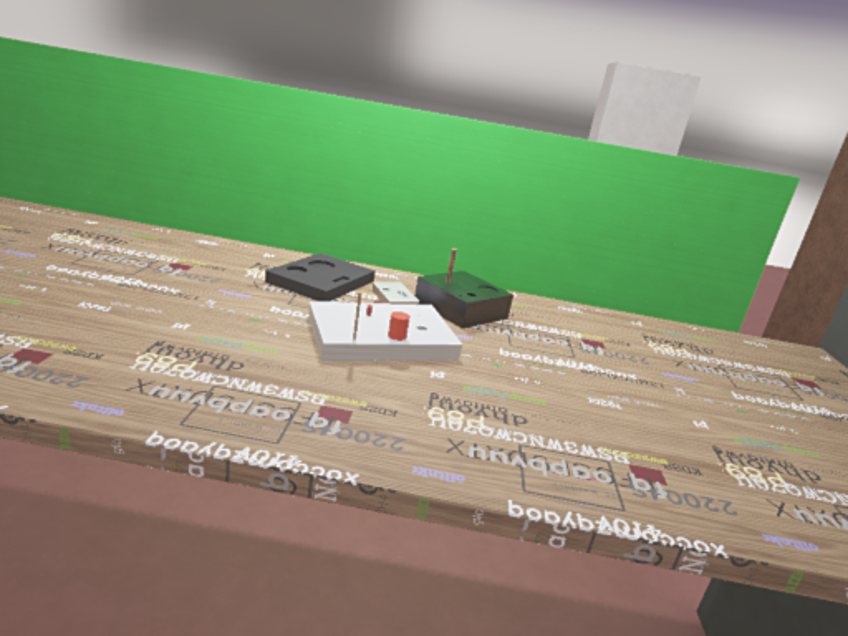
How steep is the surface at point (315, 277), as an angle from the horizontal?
Around 1 deg.
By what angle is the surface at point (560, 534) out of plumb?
Around 1 deg.
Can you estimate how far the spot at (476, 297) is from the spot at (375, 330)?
Around 8.4 inches.
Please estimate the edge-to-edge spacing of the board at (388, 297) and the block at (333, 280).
Around 0.9 inches.
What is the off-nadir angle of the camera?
Around 68 deg.
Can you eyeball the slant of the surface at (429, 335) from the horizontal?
Around 2 deg.
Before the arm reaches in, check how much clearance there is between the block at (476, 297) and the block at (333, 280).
Around 3.9 inches.
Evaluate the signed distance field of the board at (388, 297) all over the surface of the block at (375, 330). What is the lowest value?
Around 1.5 inches.
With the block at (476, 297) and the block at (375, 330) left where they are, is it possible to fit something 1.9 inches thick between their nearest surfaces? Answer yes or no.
No.
